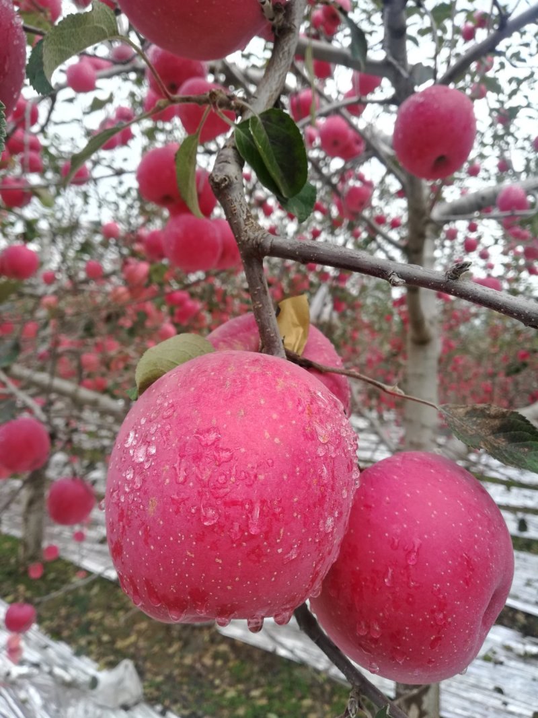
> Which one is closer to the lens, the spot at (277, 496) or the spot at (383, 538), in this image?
spot at (277, 496)
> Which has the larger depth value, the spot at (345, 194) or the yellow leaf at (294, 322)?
spot at (345, 194)
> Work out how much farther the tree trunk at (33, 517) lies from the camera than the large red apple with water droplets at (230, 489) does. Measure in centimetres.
122.1
